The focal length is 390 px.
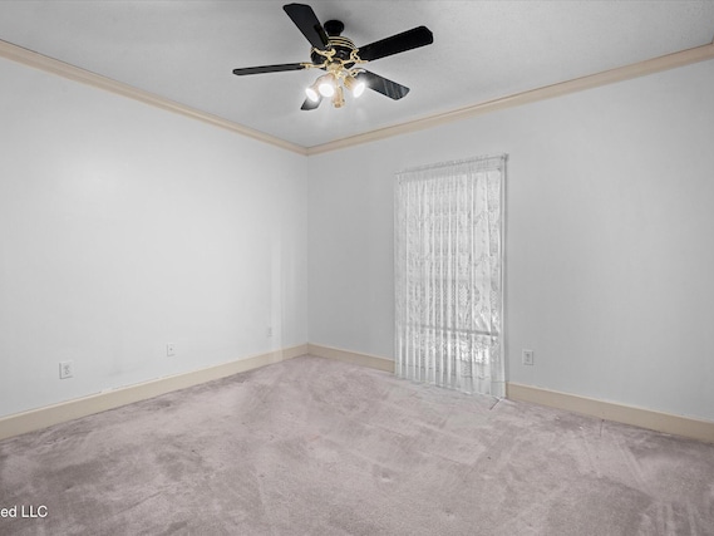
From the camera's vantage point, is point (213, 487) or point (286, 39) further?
point (286, 39)

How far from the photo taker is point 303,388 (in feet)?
12.1

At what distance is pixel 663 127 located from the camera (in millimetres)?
2905

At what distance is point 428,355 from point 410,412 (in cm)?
85

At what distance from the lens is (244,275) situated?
4.26 meters

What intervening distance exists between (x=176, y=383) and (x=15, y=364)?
125 centimetres

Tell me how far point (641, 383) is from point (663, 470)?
77 centimetres

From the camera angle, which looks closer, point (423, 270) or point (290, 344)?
point (423, 270)

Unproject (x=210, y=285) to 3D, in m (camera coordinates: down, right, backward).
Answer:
(0.18, -1.50, -3.91)

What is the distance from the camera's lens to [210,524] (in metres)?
1.77

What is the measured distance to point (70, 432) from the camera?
2654 mm

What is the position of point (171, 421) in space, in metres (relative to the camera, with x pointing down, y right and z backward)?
(1.16, -1.41, -2.90)

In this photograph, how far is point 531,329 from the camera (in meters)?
3.45

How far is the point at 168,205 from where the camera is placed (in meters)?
3.56

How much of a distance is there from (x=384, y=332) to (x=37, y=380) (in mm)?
3076

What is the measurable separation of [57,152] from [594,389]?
4496 mm

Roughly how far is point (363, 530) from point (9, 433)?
8.29 feet

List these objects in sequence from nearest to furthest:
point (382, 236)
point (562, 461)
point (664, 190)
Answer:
point (562, 461)
point (664, 190)
point (382, 236)

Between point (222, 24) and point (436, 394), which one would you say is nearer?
point (222, 24)

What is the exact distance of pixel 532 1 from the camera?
7.35 ft

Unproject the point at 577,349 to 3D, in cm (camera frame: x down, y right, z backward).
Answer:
(66, 177, -324)

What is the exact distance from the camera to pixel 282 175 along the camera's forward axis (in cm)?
471

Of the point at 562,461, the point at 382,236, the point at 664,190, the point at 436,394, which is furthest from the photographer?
the point at 382,236
